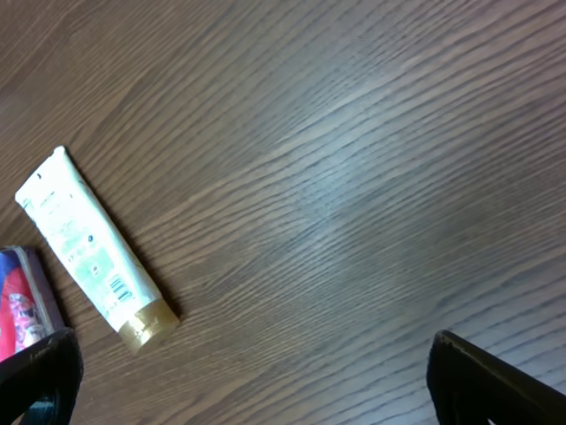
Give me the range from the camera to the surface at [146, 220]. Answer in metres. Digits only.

0.351

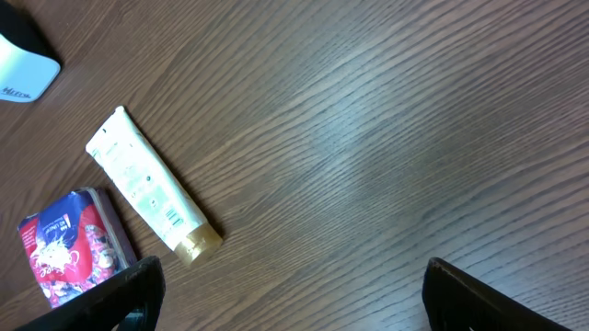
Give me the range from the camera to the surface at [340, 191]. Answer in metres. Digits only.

0.303

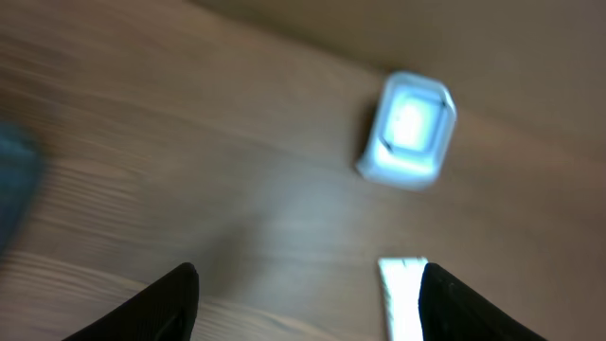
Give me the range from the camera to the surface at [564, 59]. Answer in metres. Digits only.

0.536

